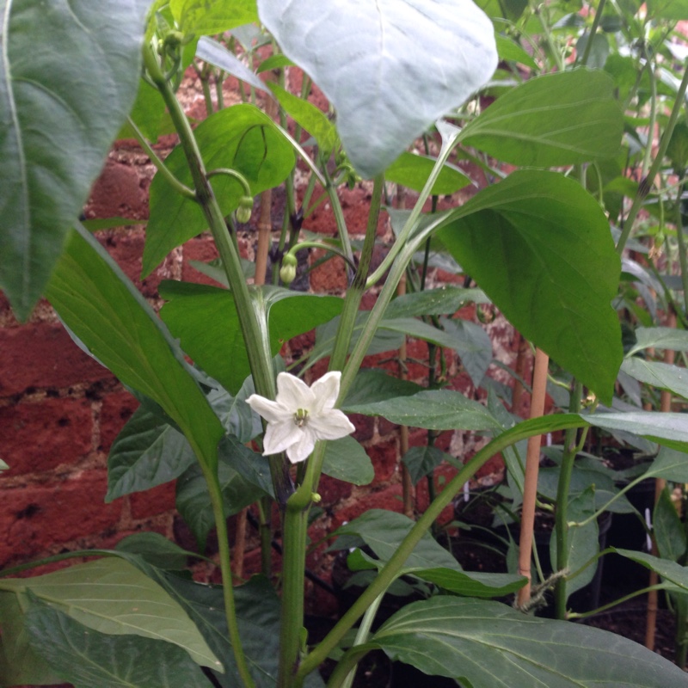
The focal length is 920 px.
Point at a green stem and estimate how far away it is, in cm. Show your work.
Pixel: (424, 527)
Edge pixels: (295, 684), (566, 414)
Span in pixels = sqrt((566 - 295)^2 + (684 - 414)^2) = 383 px
Real span: about 11.9 cm
Distance = focal length * real span / span in pixels = 920 * 11.9 / 383 = 28.6 cm
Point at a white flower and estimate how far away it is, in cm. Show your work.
Pixel: (301, 415)
Edge pixels: (265, 433), (338, 395)
Span in pixels = sqrt((338 - 265)^2 + (433 - 395)^2) = 82 px
Real span: about 2.3 cm
Distance = focal length * real span / span in pixels = 920 * 2.3 / 82 = 25.8 cm
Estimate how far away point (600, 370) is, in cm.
31.2
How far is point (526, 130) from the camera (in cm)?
30.5
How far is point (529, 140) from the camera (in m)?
0.311
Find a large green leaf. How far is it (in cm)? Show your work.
Pixel: (129, 338)
Edge pixels: (64, 252), (215, 460)
Span in pixels = sqrt((215 - 64)^2 + (460 - 252)^2) = 257 px
Real span: about 7.3 cm
Distance = focal length * real span / span in pixels = 920 * 7.3 / 257 = 26.1 cm
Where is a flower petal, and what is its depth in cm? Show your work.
Pixel: (330, 425)
Edge pixels: (308, 426), (353, 425)
Span in pixels = sqrt((353 - 308)^2 + (426 - 425)^2) = 45 px
Real span: about 1.3 cm
Distance = focal length * real span / span in pixels = 920 * 1.3 / 45 = 26.6 cm
